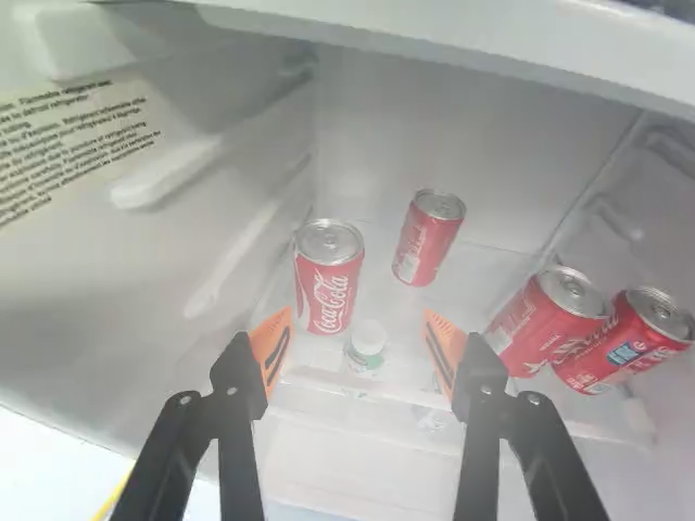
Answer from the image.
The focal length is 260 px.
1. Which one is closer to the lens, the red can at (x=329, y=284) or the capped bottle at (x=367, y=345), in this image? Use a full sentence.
Checking the red can at (x=329, y=284) against the capped bottle at (x=367, y=345), the one with less depth is the red can.
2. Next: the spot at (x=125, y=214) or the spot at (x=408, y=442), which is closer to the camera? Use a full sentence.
Measured from the camera, the closer of the spot at (x=125, y=214) and the spot at (x=408, y=442) is the spot at (x=125, y=214).
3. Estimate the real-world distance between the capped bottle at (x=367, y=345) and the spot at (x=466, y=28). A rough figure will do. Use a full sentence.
As the crow flies, the capped bottle at (x=367, y=345) to the spot at (x=466, y=28) is 28 centimeters.
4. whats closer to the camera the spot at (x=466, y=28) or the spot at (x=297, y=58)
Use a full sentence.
Out of the spot at (x=466, y=28) and the spot at (x=297, y=58), closest to the camera is the spot at (x=466, y=28).
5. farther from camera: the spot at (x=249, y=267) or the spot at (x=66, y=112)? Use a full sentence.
Checking the spot at (x=249, y=267) against the spot at (x=66, y=112), the farther from the camera turns out to be the spot at (x=249, y=267).
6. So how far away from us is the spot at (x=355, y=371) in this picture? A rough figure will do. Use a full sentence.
The photo places the spot at (x=355, y=371) at a depth of 31 centimeters.
